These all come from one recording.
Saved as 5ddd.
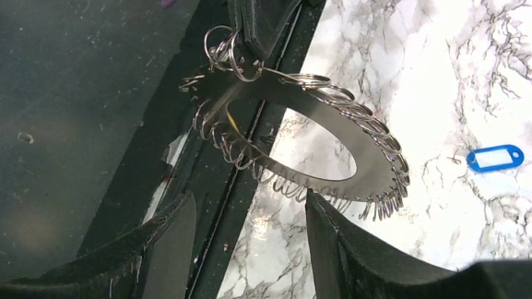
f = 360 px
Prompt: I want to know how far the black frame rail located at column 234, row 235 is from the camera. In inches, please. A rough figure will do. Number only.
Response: 14

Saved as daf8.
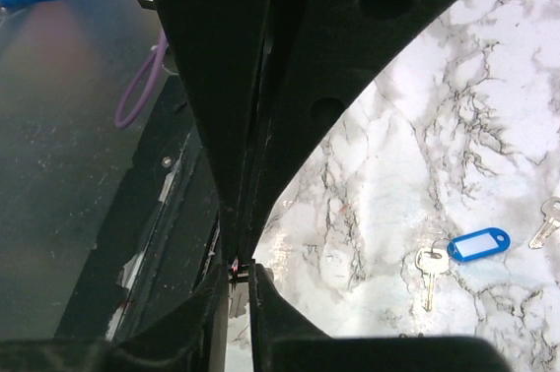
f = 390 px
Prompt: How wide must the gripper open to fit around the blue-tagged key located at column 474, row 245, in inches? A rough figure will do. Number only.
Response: 1

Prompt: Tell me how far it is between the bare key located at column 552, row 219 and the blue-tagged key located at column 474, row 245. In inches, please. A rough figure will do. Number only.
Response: 3

